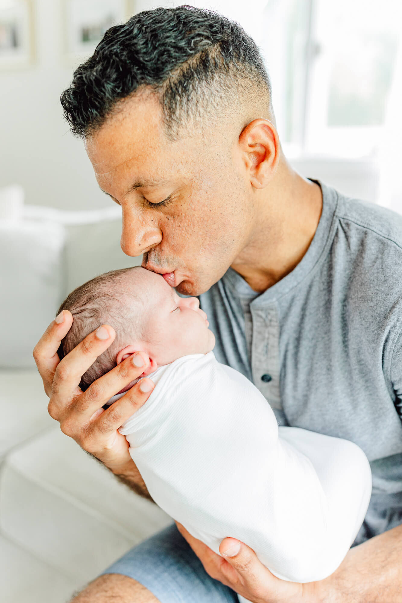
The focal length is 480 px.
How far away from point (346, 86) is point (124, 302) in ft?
8.36

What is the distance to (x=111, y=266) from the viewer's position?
1838 mm

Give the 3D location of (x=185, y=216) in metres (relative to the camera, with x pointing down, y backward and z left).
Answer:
(-0.18, -1.01, 0.03)

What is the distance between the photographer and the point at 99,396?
914 mm

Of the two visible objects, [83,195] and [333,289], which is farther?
[83,195]

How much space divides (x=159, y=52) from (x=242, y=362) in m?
0.78

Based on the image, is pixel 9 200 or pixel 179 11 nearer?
pixel 179 11

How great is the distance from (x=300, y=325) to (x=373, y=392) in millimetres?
228

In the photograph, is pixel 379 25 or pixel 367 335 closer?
pixel 367 335

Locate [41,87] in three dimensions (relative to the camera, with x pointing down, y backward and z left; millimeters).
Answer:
(-1435, -3205, 1070)

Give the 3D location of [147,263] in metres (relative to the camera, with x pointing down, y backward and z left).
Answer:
(-0.09, -1.08, 0.12)

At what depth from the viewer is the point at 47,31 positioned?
311 centimetres

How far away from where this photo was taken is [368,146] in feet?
9.27

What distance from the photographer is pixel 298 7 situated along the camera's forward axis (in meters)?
2.79

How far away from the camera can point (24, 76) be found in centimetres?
322

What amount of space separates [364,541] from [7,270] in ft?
5.25

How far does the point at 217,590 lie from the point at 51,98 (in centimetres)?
309

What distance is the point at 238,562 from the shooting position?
0.89 metres

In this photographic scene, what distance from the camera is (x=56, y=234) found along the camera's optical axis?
6.55ft

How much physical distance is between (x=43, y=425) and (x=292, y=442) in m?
1.08

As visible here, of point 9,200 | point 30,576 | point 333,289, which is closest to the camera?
point 333,289

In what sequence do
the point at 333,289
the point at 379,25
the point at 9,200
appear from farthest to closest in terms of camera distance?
the point at 379,25
the point at 9,200
the point at 333,289

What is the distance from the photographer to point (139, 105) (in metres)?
0.91
